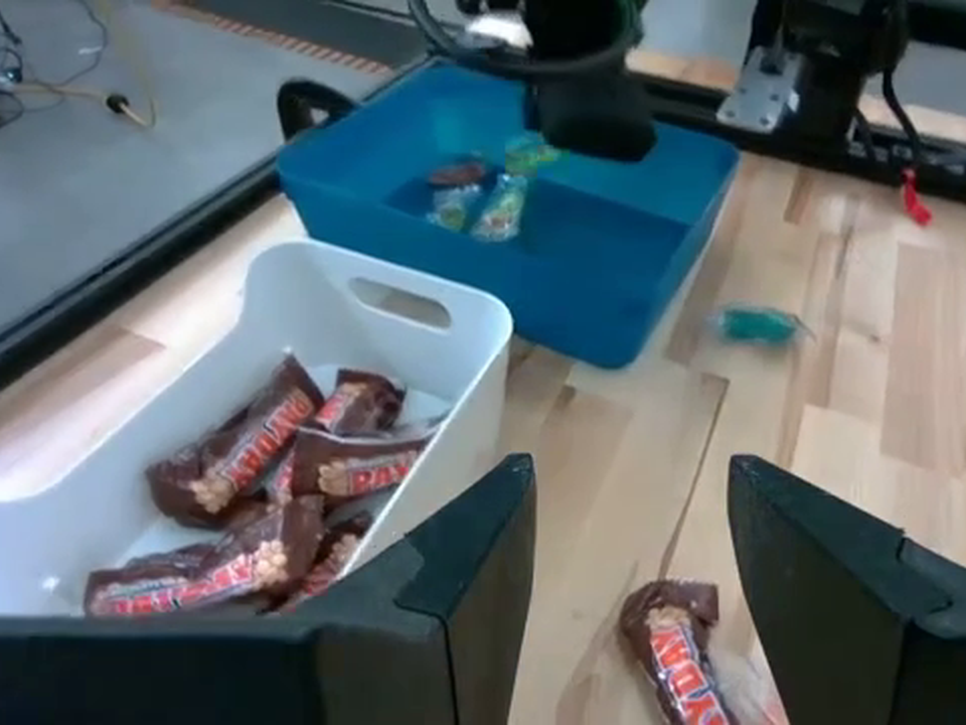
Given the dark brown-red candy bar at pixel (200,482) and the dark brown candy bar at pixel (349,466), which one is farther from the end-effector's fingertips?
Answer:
dark brown-red candy bar
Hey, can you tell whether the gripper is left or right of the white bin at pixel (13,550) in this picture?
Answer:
right
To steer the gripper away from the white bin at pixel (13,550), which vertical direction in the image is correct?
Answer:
up
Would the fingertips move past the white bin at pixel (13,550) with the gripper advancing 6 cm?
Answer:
no
